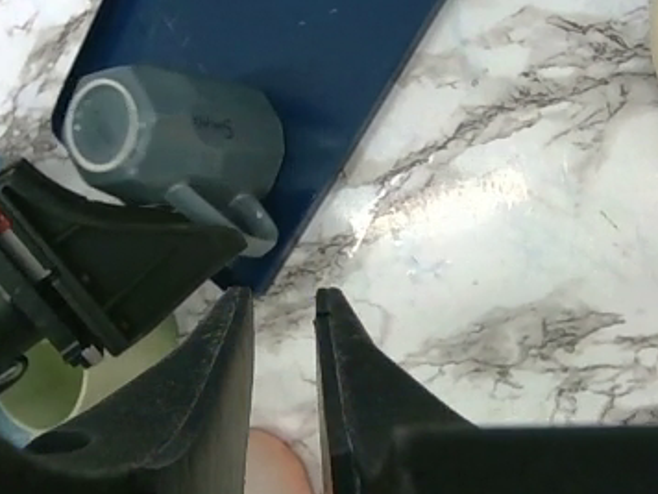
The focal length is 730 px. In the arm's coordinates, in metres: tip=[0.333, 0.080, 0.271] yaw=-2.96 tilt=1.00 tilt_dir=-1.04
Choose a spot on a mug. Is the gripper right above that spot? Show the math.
Mug: at (187, 143)
Going straight down, the gripper lands at: (539, 261)
Offset right in the picture ≈ -0.154 m
Offset up in the picture ≈ 0.062 m
Picture right, in the arm's axes = (cos(yaw), sin(yaw)) = (cos(-2.96), sin(-2.96)) = (-0.984, -0.181)
Picture up, in the arm's axes = (-sin(yaw), cos(yaw)) = (0.181, -0.984)
Move = offset right × picture right + offset up × picture up = -0.154 × (-0.984, -0.181) + 0.062 × (0.181, -0.984) = (0.163, -0.033) m
New position = tip + move = (0.333, 0.080) + (0.163, -0.033) = (0.496, 0.047) m
Length of the move = √(0.163² + (-0.033)²) = 0.166 m
Lined up (within 0.02 m)? 0.166 ≥ 0.02, so no
